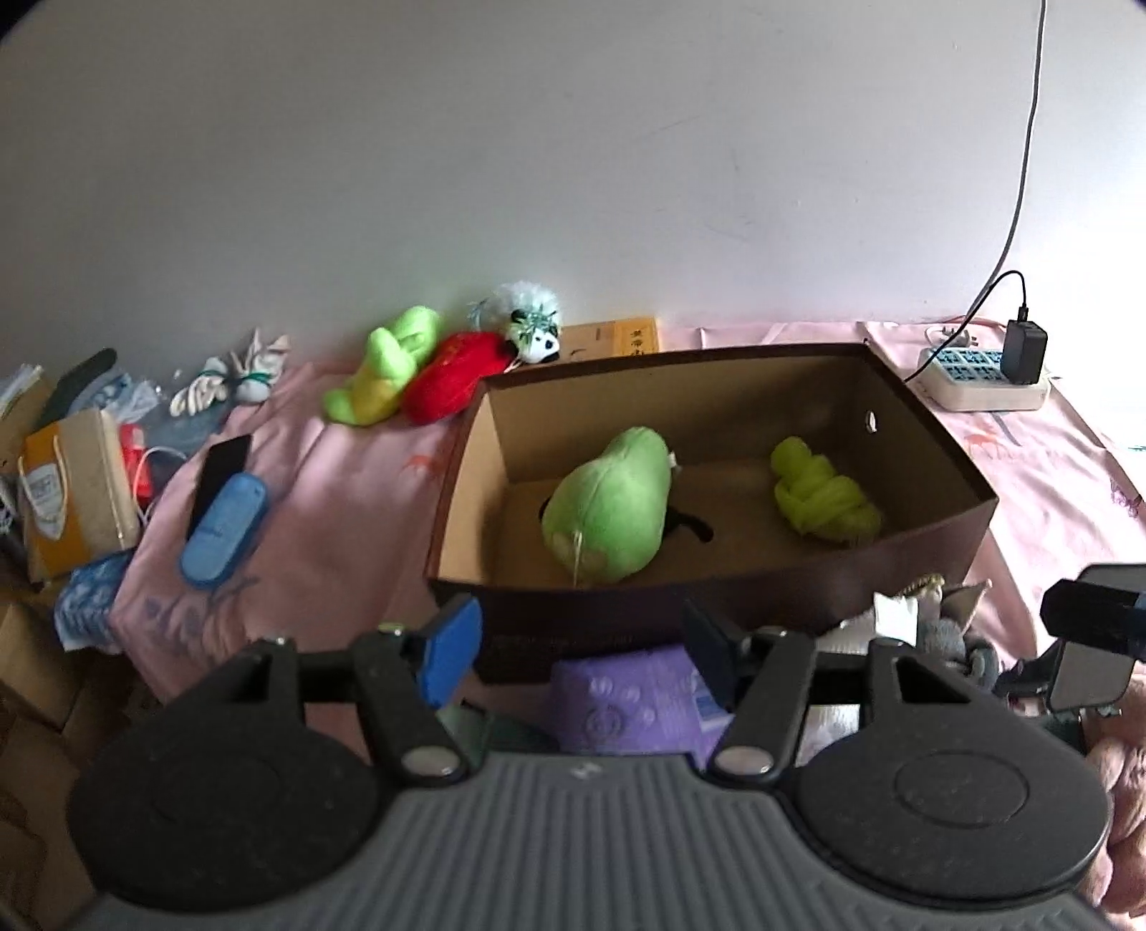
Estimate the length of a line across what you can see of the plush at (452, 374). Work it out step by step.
Real size ≈ 14.1 cm
Endpoints: (407, 416), (498, 334)
Size in pixels = √((498 − 407)² + (416 − 334)²) = 122 px
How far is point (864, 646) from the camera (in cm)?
20.7
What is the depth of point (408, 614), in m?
0.366
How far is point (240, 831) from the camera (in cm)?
4.1
